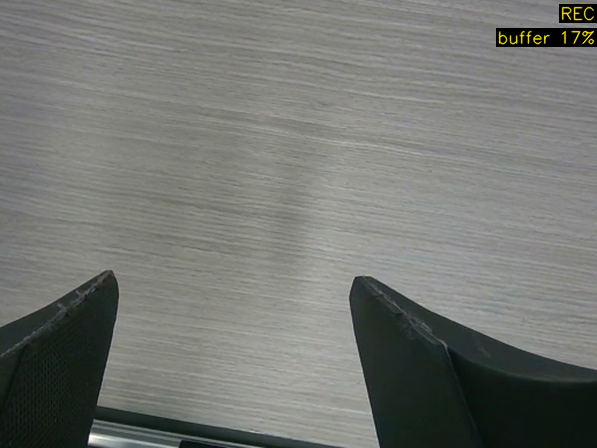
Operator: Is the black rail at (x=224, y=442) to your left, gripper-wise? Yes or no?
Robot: yes
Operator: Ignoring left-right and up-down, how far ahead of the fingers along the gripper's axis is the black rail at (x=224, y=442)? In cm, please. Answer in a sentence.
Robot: The axial distance from the jaws to the black rail at (x=224, y=442) is 1.3 cm.
